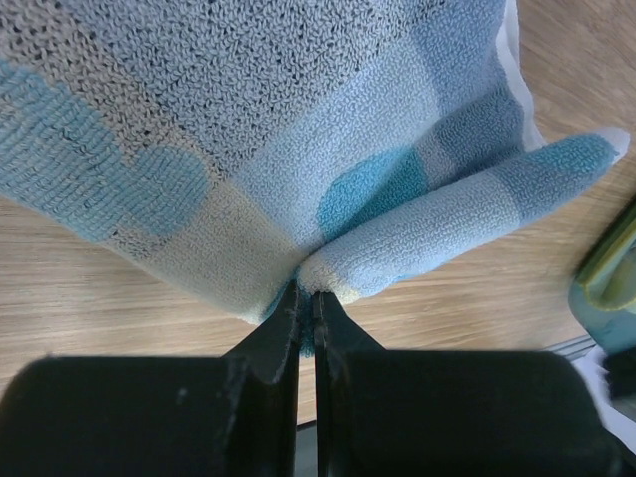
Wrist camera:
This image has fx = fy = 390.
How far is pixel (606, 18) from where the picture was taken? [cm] 16.0 cm
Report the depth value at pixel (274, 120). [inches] 4.0 in
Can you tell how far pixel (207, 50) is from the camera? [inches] 3.3 in
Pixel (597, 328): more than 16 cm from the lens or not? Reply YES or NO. YES
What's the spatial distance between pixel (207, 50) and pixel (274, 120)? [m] 0.023 m
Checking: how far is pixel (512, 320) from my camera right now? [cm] 35.6 cm
